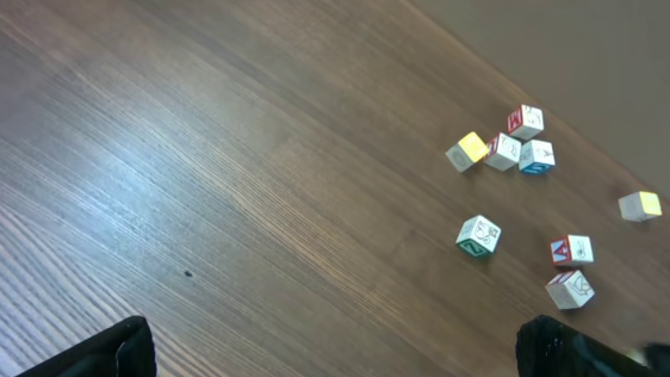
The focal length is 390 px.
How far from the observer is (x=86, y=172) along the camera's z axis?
351 millimetres

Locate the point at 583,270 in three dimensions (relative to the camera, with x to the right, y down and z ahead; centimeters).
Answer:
(29.9, 9.8, 45.3)

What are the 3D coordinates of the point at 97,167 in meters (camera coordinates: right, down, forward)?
(-0.216, -0.019, 0.354)

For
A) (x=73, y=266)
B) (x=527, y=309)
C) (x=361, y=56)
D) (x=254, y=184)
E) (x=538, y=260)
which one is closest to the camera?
(x=73, y=266)

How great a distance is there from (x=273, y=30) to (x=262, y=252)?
0.266m

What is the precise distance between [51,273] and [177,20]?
0.940 feet

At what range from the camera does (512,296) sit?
1.361 ft

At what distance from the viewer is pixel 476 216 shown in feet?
1.445

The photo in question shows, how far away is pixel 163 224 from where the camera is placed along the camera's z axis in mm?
351

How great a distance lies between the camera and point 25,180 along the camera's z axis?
336mm

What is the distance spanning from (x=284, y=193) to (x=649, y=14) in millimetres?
424

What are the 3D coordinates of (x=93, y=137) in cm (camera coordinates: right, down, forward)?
(-22.4, -4.7, 36.3)

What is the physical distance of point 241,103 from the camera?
1.367 feet

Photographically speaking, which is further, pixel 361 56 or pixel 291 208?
pixel 361 56

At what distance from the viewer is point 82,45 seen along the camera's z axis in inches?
15.53

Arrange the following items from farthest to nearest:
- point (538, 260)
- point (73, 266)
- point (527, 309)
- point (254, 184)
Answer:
point (538, 260), point (527, 309), point (254, 184), point (73, 266)

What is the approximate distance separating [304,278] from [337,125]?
17.4cm

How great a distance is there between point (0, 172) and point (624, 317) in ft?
2.165

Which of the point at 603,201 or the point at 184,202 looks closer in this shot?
the point at 184,202

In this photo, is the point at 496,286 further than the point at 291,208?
Yes

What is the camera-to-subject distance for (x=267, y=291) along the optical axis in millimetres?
352

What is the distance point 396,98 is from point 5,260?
411mm

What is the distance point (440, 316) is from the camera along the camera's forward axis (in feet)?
1.264
